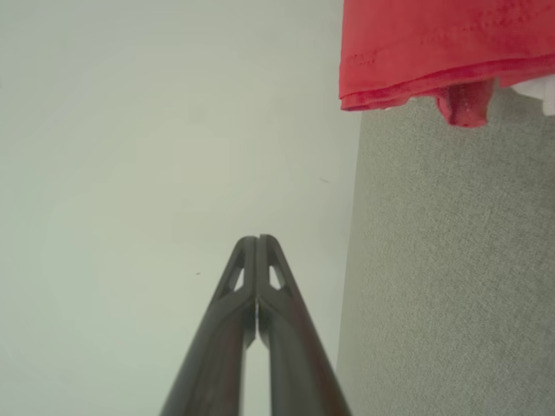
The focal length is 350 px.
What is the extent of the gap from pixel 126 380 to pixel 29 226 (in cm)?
36.2

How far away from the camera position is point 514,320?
0.169 meters

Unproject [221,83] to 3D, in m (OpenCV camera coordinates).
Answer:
(-0.087, -0.189, 0.536)

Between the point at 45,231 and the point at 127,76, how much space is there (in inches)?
12.36

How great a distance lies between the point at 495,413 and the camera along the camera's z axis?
178mm

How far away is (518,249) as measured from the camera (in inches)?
6.68

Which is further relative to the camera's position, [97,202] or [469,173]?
[97,202]

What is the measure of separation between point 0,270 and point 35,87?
1.154 feet

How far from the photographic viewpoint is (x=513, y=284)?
0.562 ft

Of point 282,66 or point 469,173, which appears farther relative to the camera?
point 282,66

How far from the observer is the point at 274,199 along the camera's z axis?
1.971 ft

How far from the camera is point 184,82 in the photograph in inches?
21.05

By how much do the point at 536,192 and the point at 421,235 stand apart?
11.1 centimetres

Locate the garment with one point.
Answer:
(495, 21)

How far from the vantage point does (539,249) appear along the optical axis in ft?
0.516

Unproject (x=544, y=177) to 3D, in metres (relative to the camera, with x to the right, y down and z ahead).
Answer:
(0.122, -0.014, 0.156)

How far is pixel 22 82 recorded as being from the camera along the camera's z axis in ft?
1.699

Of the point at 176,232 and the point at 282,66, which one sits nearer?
the point at 282,66
